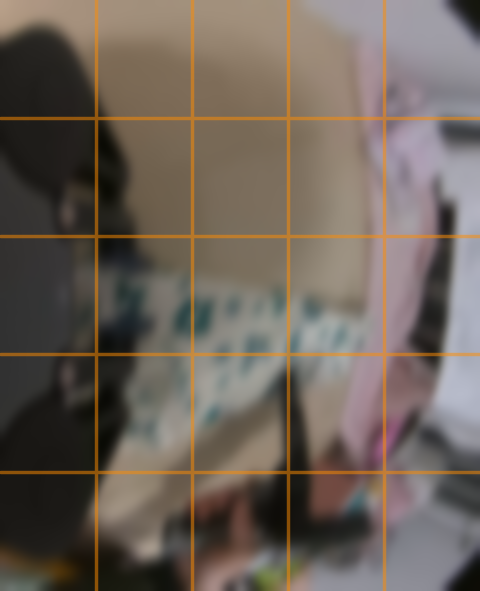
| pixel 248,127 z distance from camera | 20 centimeters |
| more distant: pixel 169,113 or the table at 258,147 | the table at 258,147 |
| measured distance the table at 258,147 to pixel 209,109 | 6 centimeters |
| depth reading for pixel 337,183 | 30 centimeters |
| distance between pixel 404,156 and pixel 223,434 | 46 centimeters |
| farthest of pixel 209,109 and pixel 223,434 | pixel 223,434 |
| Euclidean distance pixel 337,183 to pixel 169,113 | 23 centimeters |
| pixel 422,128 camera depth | 27 centimeters |
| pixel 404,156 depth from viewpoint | 30 centimeters |
